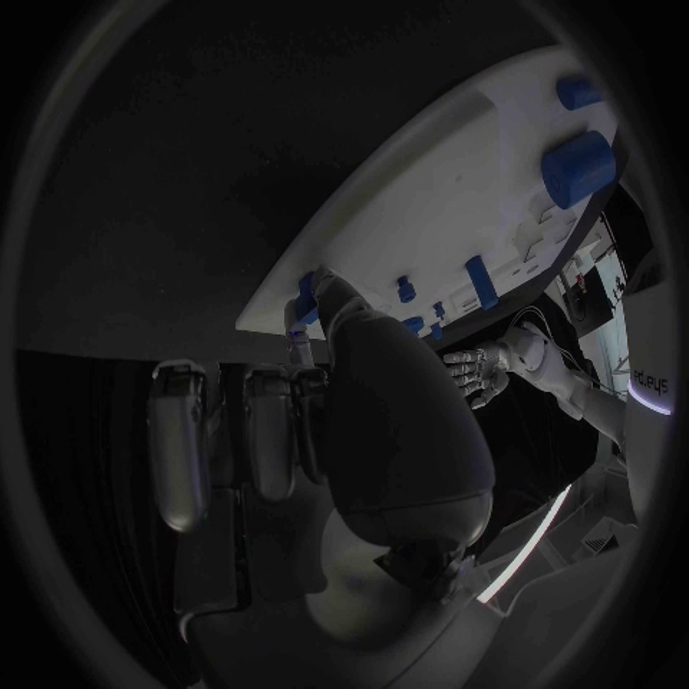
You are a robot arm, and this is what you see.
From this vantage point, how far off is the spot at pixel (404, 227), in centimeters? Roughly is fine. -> 10 cm
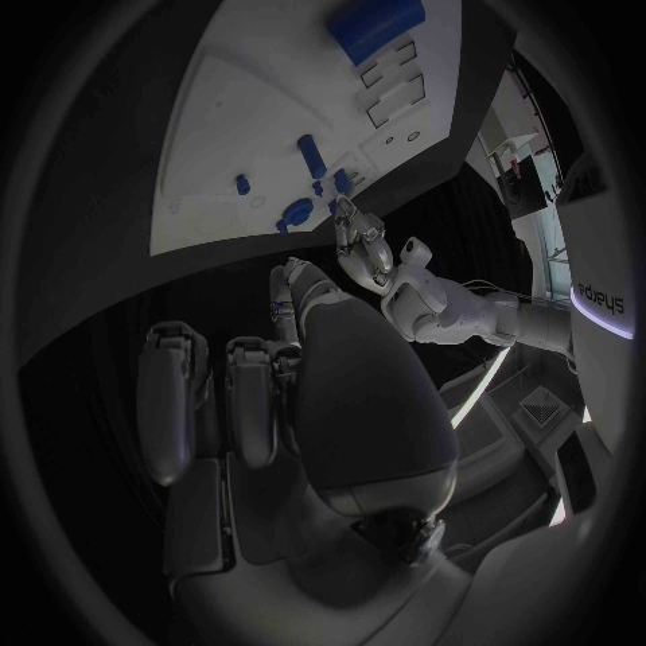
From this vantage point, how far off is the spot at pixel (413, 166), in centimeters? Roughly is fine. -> 34 cm
